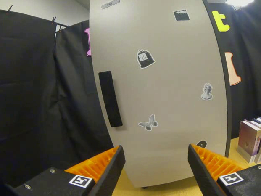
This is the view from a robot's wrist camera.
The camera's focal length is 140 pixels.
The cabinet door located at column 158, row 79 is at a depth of 0.277 m.
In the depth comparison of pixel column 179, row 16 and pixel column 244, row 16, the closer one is pixel column 179, row 16.
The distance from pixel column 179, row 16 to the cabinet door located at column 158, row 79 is 0.177 m.
